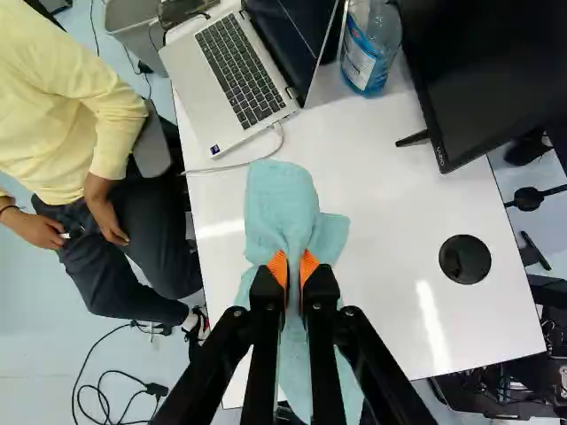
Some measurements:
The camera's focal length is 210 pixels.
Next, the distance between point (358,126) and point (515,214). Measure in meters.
Roughly 1.219 m
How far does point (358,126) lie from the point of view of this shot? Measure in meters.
Roughly 0.432 m
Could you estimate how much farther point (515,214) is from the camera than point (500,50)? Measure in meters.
Roughly 0.861 m
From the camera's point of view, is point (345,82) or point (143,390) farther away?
Point (143,390)
